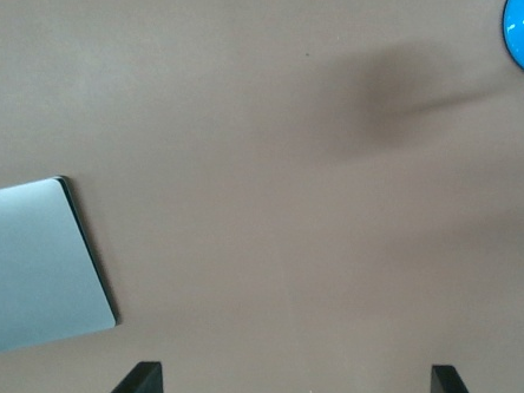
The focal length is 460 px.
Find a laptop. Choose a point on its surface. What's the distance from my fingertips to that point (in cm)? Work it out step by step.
Where the fingertips would meet: pixel (300, 374), depth: about 16.4 cm
Laptop: pixel (27, 288), depth: about 59.1 cm
Forward = object depth - fingertip depth = 59.1 - 16.4 = 42.7 cm
Right of the fingertips: about -38.6 cm
Down from the fingertips: about 4.5 cm
Distance = sqrt(forward^2 + right^2 + down^2) = sqrt(42.7^2 + (-38.6)^2 + 4.5^2) = 57.7 cm
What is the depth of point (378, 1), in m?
0.538
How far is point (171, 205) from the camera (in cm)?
58.4
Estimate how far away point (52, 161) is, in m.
0.562
